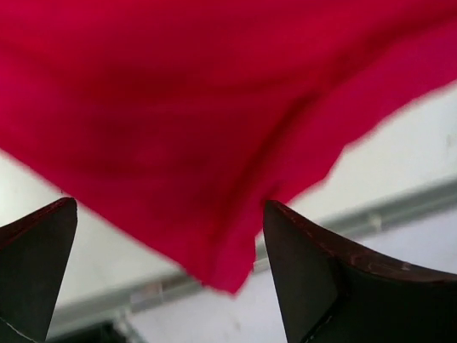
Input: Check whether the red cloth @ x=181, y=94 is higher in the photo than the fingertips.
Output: Yes.
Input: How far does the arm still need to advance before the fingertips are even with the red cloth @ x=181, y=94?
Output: 8.9cm.
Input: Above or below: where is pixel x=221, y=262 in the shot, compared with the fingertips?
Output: Below.
